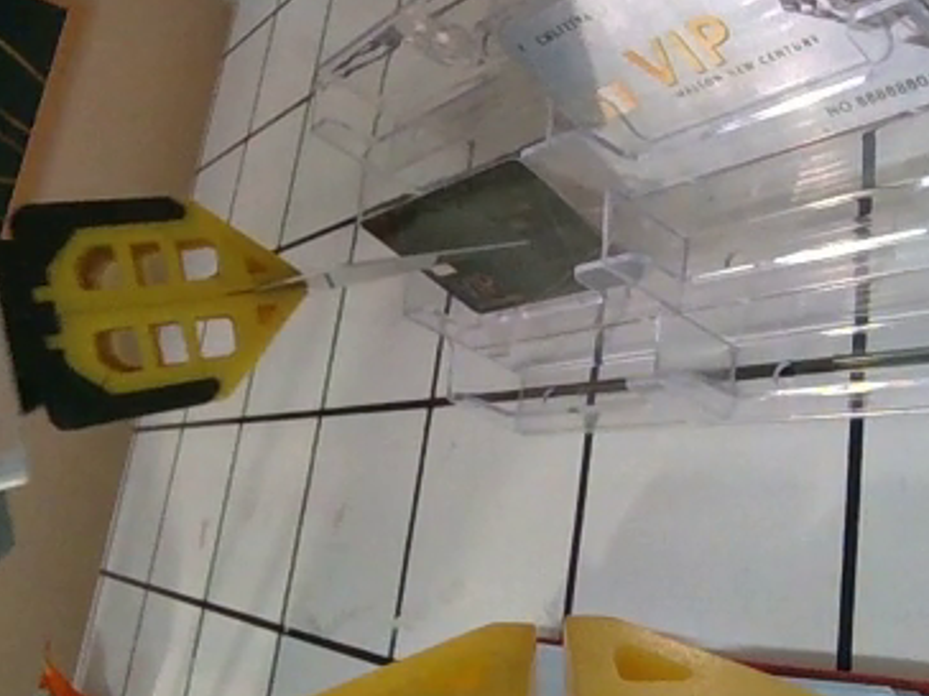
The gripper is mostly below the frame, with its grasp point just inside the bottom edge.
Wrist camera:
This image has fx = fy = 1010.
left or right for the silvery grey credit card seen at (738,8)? right
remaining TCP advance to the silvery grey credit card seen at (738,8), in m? 0.136
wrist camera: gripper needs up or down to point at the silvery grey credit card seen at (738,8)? up
